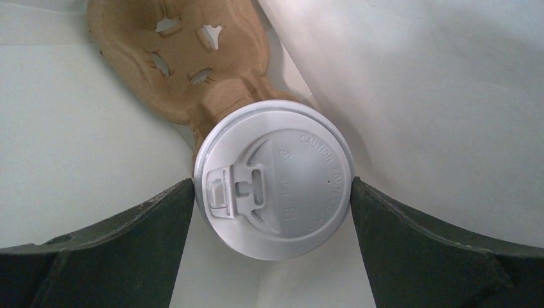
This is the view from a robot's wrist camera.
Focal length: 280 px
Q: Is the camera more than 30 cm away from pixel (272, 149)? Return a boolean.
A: false
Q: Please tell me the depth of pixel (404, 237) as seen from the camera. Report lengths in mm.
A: About 88 mm from the camera.
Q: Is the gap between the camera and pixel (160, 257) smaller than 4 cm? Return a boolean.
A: false
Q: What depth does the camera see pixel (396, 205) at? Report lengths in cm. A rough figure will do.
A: That's 10 cm.
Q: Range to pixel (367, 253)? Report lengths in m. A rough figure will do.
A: 0.12 m, roughly.
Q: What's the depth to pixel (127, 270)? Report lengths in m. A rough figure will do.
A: Its depth is about 0.08 m.
